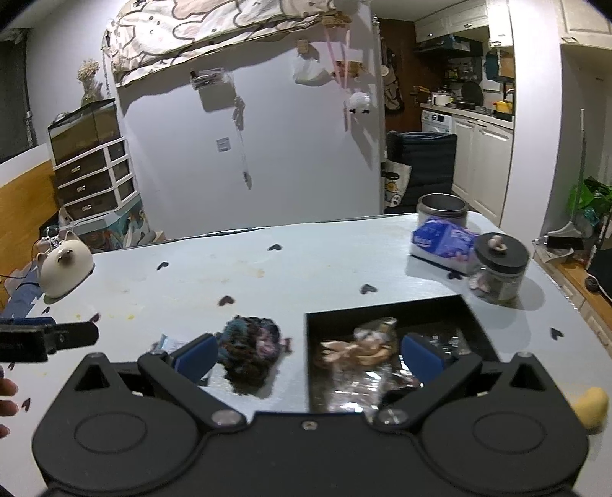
Tell me the distance between the camera and the point at (x=393, y=32).
(A) 55.7 centimeters
(B) 473.6 centimeters
(C) 232.0 centimeters
(D) 113.6 centimeters
(C)
How much distance separates the camera from the point at (x=350, y=458)?
(A) 2.2 centimeters
(B) 4.1 centimeters
(C) 1.2 centimeters
(D) 7.8 centimeters
(B)
Does the camera see the point at (x=95, y=133) from a shorter distance than the point at (x=241, y=220)?
(A) No
(B) Yes
(B)
i need the depth for the point at (x=466, y=64)
(A) 306.9 centimeters
(B) 148.2 centimeters
(C) 441.7 centimeters
(D) 213.3 centimeters
(D)
What's the depth to the point at (x=118, y=257)?
(A) 35.6 centimeters
(B) 112.9 centimeters
(C) 63.4 centimeters
(C)
how far away is the point at (x=245, y=161) from the camera in this shot
(A) 115.1 centimeters
(B) 79.2 centimeters
(C) 167.3 centimeters
(A)
